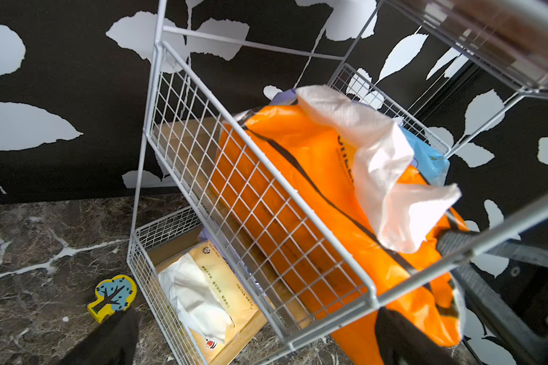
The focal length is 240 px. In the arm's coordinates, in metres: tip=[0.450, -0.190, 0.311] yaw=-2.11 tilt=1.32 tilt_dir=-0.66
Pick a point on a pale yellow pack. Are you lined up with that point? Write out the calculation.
Pale yellow pack: pixel (232, 285)
Going straight down, the gripper lands: below the image
Error right in the image ≈ 0.057 m
Error up in the image ≈ 0.123 m
Image right, in the arm's axes = (cos(yaw), sin(yaw)) = (cos(-2.11), sin(-2.11)) = (-0.513, -0.858)
Image up, in the arm's axes = (-sin(yaw), cos(yaw)) = (0.858, -0.513)
Move = error right × image right + error up × image up = 0.057 × (-0.513, -0.858) + 0.123 × (0.858, -0.513) = (0.076, -0.112) m
Target = tip + move = (0.450, -0.190) + (0.076, -0.112) = (0.526, -0.302) m
Length of the move = √(0.076² + (-0.112)²) = 0.135 m
Lined up (within 0.02 m)? 0.135 ≥ 0.02, so no
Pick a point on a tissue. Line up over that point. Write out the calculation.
Tissue: pixel (378, 172)
Going straight down, the gripper lands: below the image
Error right in the image ≈ 0.045 m
Error up in the image ≈ 0.059 m
Image right, in the arm's axes = (cos(yaw), sin(yaw)) = (cos(-2.11), sin(-2.11)) = (-0.513, -0.858)
Image up, in the arm's axes = (-sin(yaw), cos(yaw)) = (0.858, -0.513)
Move = error right × image right + error up × image up = 0.045 × (-0.513, -0.858) + 0.059 × (0.858, -0.513) = (0.028, -0.069) m
Target = tip + move = (0.450, -0.190) + (0.028, -0.069) = (0.478, -0.259) m
Length of the move = √(0.028² + (-0.069)²) = 0.074 m
Lined up before the move (within 0.02 m)? 0.074 ≥ 0.02, so no
